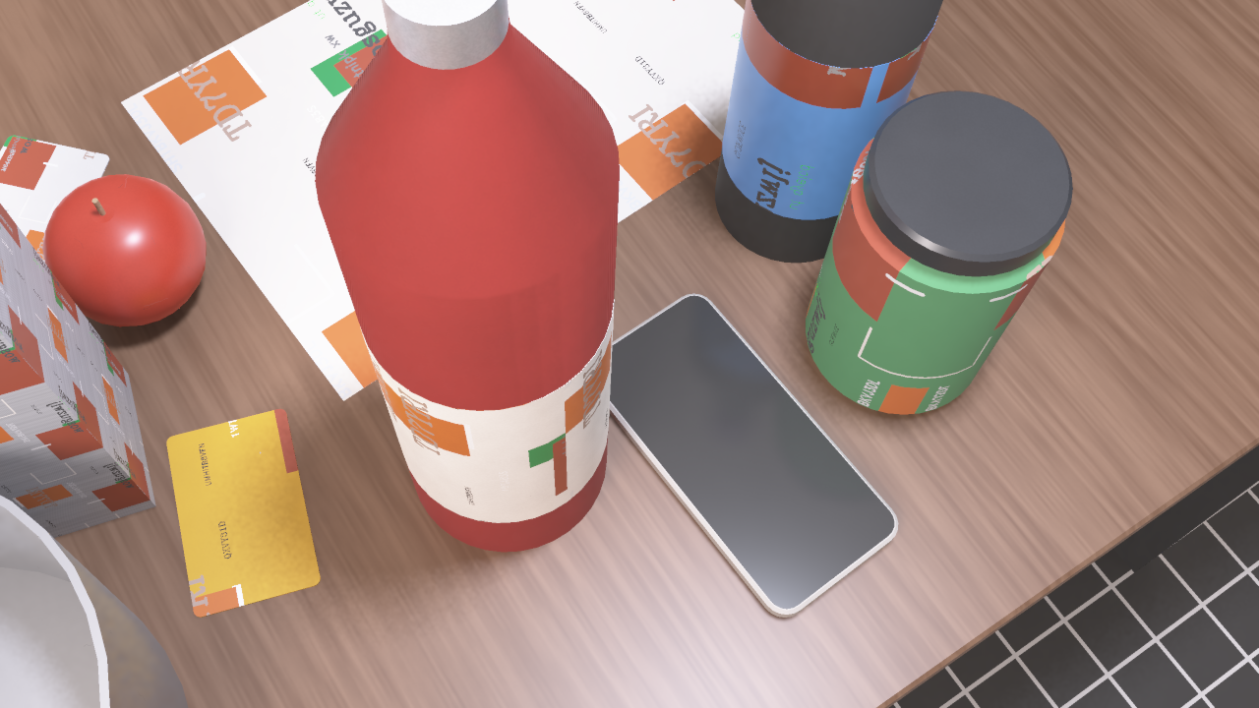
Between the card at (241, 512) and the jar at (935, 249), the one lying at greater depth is the card.
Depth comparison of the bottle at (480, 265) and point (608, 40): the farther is point (608, 40).
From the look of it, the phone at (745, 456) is 57.9 cm from the camera.
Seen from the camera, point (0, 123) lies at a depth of 65.4 cm.
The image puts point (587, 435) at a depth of 49.1 cm.
